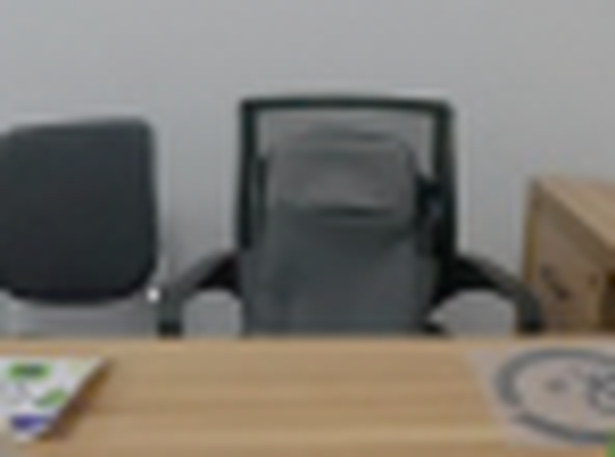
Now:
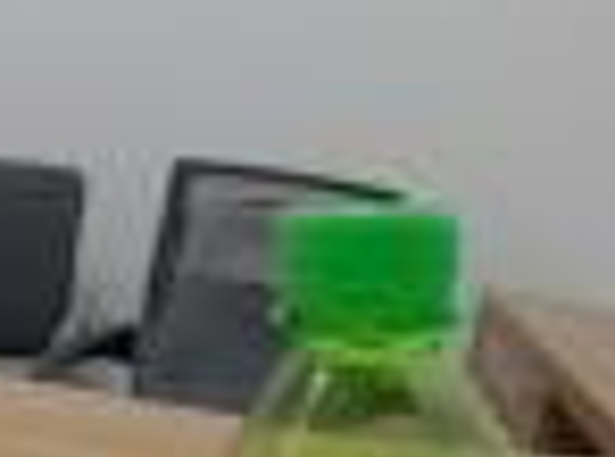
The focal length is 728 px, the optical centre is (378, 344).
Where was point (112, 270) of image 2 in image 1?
[182, 204]
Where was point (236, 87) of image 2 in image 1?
[274, 19]
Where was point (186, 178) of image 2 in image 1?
[253, 115]
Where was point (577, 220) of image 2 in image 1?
[601, 100]
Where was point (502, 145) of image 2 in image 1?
[526, 41]
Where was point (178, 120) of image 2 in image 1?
[224, 57]
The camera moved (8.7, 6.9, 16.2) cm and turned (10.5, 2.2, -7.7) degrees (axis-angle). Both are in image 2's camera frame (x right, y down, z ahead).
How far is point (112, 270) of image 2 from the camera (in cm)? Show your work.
Match in image 1: (182, 204)
Lens distortion: too large to triangulate
Depth ≈ 151.1 cm
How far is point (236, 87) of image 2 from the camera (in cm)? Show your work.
Match in image 1: (274, 19)
Lens distortion: too large to triangulate
Depth ≈ 142.9 cm
